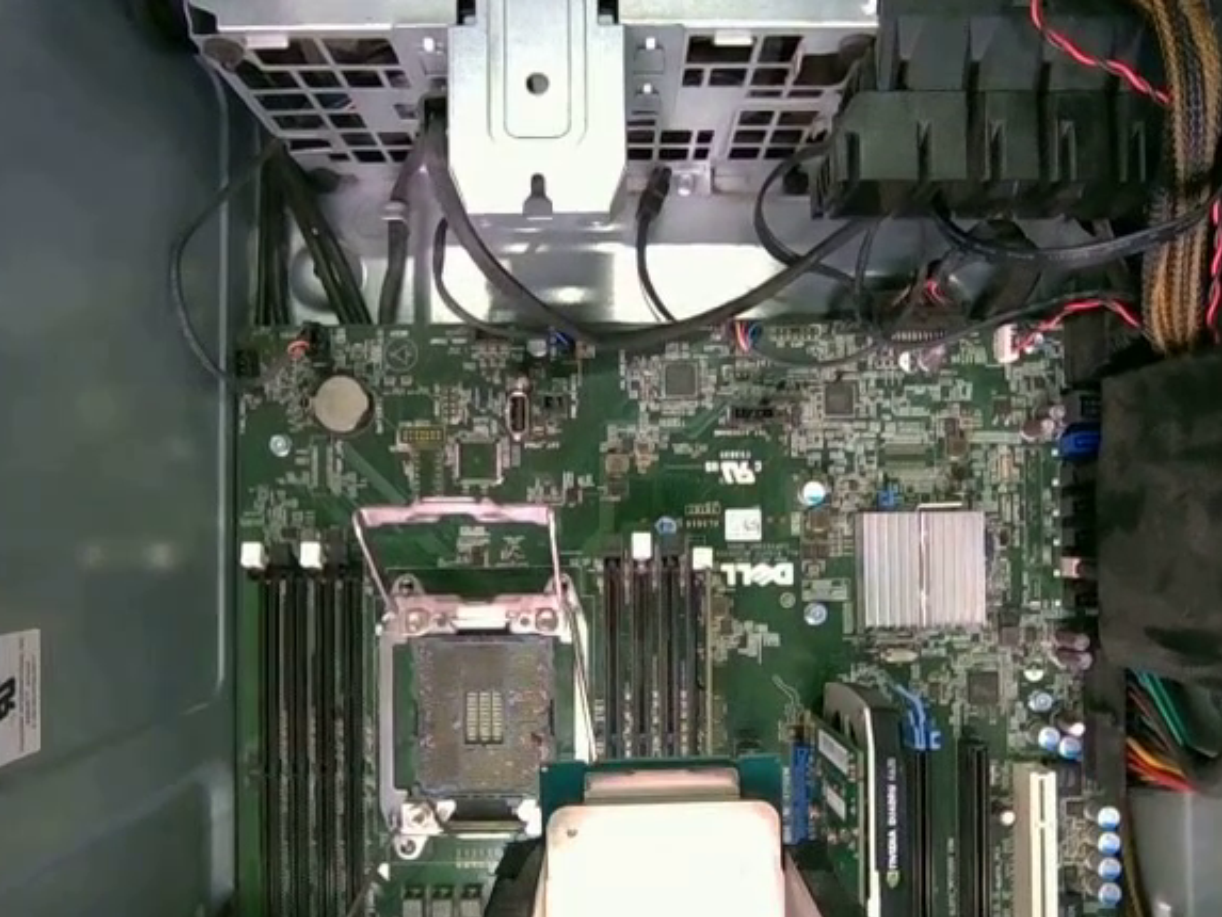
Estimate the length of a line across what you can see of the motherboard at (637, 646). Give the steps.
True size ≈ 30.4 cm
Edge pixels: (241, 641), (1083, 653)
Size in the image = sqrt((1083 - 241)^2 + (653 - 641)^2) = 842 px
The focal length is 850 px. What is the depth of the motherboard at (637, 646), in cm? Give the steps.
Depth = focal length * true size / size in the image = 850 * 30.4 / 842 = 30.7 cm
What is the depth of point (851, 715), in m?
0.258
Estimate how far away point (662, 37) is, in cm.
23.9
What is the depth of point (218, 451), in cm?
30.1
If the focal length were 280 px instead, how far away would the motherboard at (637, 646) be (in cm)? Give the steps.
Depth = focal length * true size / size in the image = 280 * 30.4 / 842 = 10.1 cm
